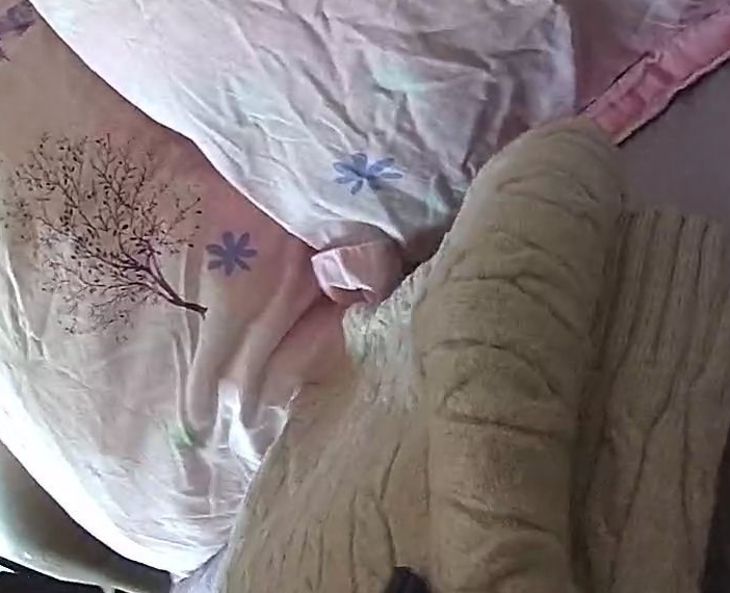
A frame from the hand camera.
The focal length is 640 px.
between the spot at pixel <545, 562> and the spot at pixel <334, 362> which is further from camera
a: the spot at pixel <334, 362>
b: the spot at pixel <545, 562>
a
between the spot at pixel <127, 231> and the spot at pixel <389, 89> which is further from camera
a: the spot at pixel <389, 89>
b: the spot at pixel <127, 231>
b
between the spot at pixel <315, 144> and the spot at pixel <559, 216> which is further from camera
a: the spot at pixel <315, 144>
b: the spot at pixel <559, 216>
a
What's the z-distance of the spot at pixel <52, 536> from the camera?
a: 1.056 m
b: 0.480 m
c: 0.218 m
a
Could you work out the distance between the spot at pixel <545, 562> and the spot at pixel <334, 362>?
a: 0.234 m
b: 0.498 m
a
